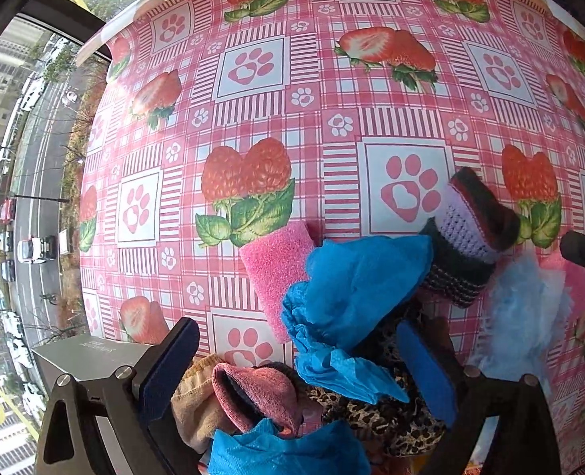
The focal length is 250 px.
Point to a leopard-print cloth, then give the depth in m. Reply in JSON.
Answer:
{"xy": [387, 418], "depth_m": 0.106}

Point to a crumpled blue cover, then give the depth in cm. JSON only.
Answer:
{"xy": [355, 282], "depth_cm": 10.7}

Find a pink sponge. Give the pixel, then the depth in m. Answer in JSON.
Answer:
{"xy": [277, 262], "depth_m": 0.151}

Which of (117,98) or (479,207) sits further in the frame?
(117,98)

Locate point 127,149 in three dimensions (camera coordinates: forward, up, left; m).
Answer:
(0.217, 0.100, 0.183)

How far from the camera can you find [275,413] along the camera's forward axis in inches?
4.71

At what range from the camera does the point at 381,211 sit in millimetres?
158

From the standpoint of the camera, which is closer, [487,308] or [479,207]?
[479,207]

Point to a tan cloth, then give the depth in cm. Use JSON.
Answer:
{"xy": [195, 406], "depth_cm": 14.1}

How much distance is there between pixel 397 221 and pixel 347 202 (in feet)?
0.121

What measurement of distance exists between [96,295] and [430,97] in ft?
1.327

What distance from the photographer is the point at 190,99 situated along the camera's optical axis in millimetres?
199

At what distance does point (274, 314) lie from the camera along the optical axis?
15.0 cm

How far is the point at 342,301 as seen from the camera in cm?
10.9

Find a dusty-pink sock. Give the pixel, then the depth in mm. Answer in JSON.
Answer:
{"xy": [259, 394], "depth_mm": 124}

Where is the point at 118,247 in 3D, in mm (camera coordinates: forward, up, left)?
(216, -8, 186)

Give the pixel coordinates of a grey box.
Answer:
[91, 350]

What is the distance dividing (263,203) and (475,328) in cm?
18.7

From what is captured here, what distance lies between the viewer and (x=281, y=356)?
0.173 m

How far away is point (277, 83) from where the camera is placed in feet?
0.586

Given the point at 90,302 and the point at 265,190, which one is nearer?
the point at 265,190

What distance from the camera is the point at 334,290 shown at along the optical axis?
0.361 feet

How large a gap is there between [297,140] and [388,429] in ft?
0.673
